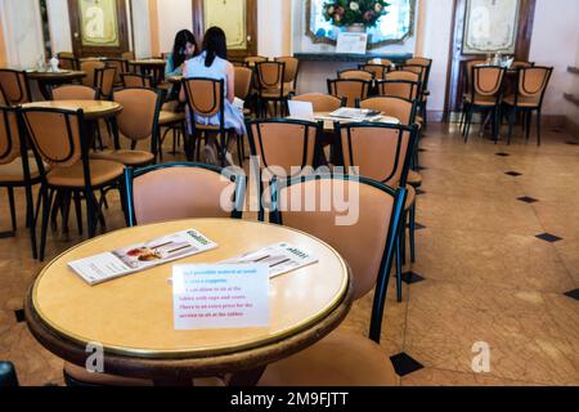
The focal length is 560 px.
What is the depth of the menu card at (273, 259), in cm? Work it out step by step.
Edges: (225, 261), (317, 259)
Actual size: about 25.1 cm
Apparent size = sqrt((317 - 225)^2 + (261 - 259)^2) = 92 px
Depth = focal length * actual size / apparent size = 560 * 25.1 / 92 = 152.8 cm
